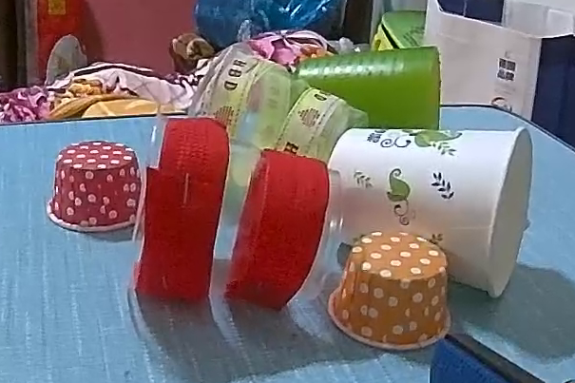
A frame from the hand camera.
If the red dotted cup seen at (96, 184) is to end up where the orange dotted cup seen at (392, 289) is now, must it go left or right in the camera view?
Right
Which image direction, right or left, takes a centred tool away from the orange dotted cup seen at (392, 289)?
Left
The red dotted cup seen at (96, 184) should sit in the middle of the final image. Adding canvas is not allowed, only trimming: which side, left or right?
Right
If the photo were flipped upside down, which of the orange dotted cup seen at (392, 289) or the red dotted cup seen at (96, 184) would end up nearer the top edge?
The orange dotted cup
